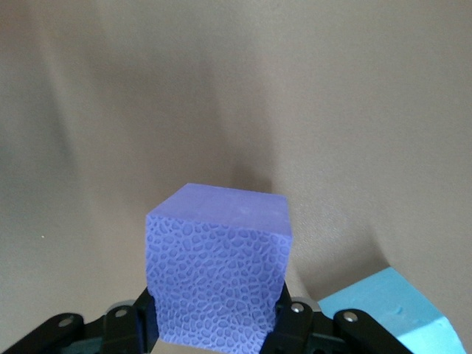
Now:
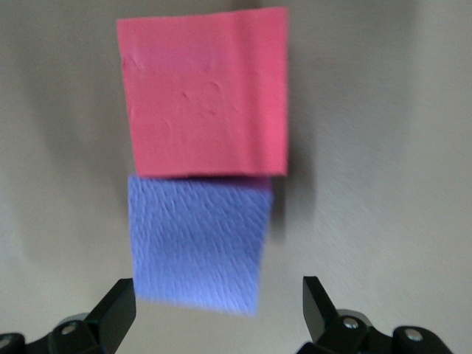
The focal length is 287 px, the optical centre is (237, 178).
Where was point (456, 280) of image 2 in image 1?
[160, 86]
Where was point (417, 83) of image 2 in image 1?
out of view
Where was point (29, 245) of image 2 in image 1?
out of view
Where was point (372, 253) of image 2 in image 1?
[76, 74]
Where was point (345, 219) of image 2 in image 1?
[42, 45]
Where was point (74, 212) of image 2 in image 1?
out of view
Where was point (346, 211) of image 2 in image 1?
[39, 36]
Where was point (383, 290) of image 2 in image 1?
[100, 113]
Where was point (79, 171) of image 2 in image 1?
out of view
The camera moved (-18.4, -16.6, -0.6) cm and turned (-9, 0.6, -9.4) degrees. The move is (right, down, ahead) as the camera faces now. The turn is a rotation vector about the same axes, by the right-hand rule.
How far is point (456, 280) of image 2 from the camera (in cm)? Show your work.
Match in image 1: (160, 86)
Lens distortion: small
Without the rotation = (160, 86) rotated by (9, -0.6, 9.4) degrees = (172, 20)
Parallax in x = 172 − 456 = -284 px
Pixels from centre = 172 − 237 = -65 px
Depth = (focal length × move right − pixels from centre × move ahead) ÷ parallax = (287 × (-18.4) − (-65) × (-0.6)) ÷ (-284) = (-5280.8 − 39) ÷ (-284) = -5319.8 ÷ (-284) = 18.7 cm
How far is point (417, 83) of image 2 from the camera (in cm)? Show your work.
Match in image 1: out of view, so can't triangulate
Depth by eye ≈ 15.4 cm
